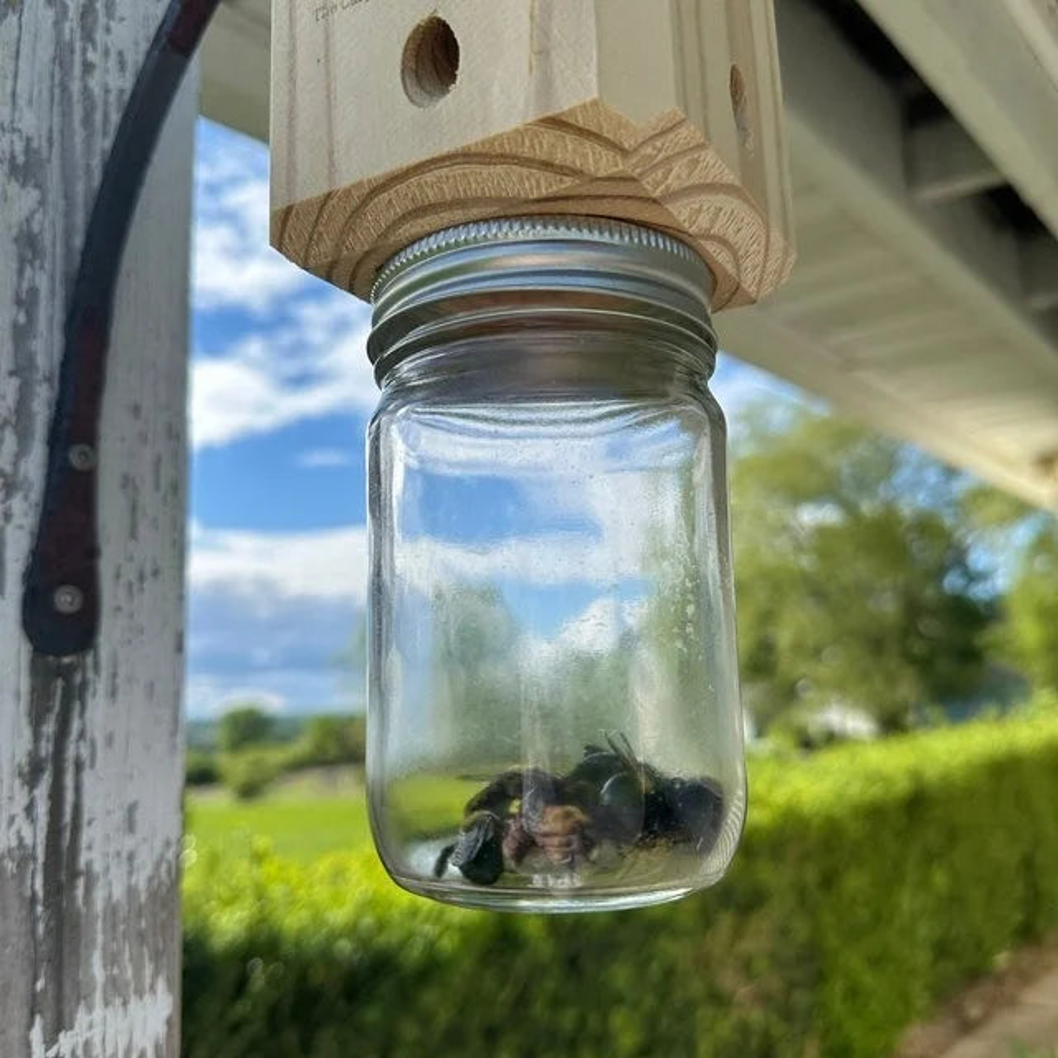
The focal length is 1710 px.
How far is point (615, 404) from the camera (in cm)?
32.8
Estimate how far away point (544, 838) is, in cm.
32.4
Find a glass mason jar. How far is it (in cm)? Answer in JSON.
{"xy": [551, 571], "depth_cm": 32.8}
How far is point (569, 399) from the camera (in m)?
0.328
